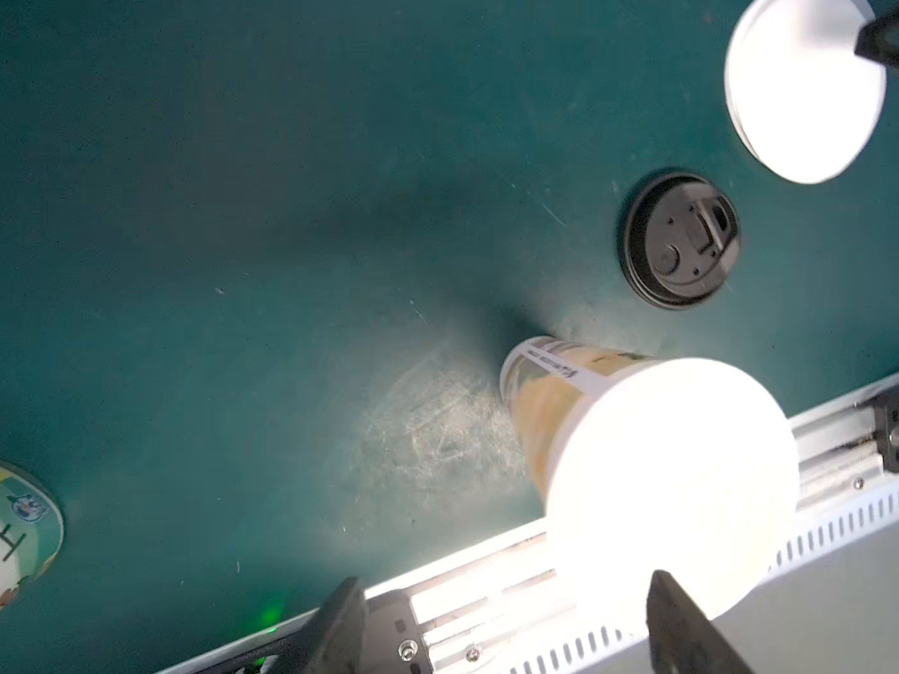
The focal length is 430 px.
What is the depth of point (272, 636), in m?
0.29
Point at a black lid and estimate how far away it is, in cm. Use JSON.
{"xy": [679, 231], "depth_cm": 29.8}
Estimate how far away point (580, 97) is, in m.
0.28
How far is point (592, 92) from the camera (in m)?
0.29
